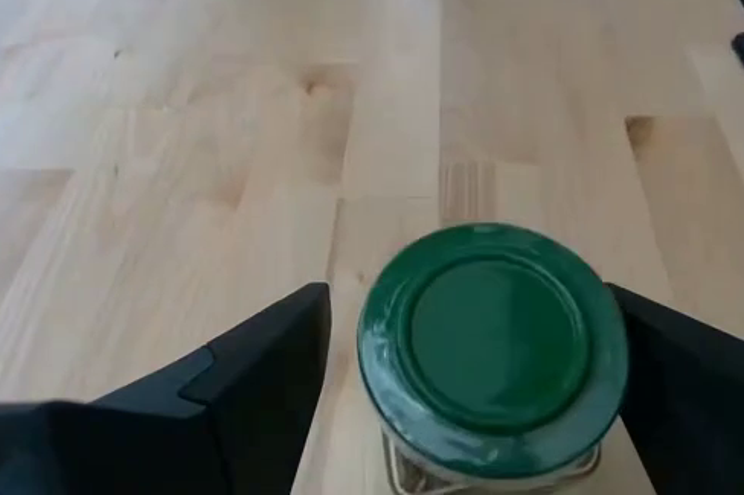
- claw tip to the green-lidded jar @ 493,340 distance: 29 millimeters
